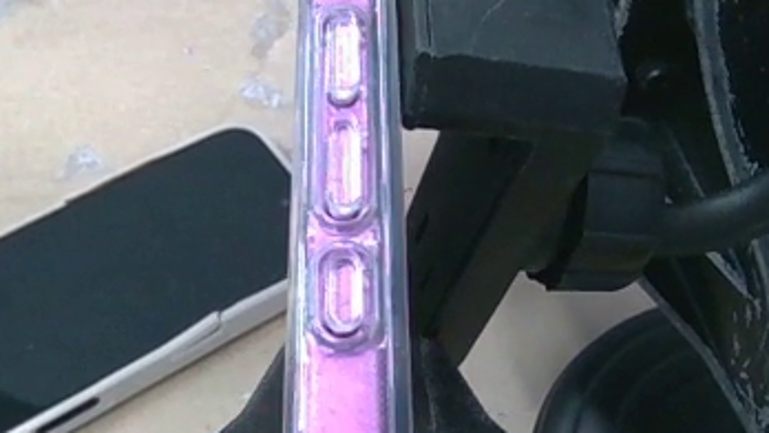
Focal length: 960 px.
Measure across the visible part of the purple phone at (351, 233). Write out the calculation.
Actual span ≈ 1.1 cm
Edges: (292, 233), (403, 233)
Span in the image = 403 - 292 = 111 px
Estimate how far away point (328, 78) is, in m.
0.101
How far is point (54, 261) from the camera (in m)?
0.297
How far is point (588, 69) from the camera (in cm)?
11.2
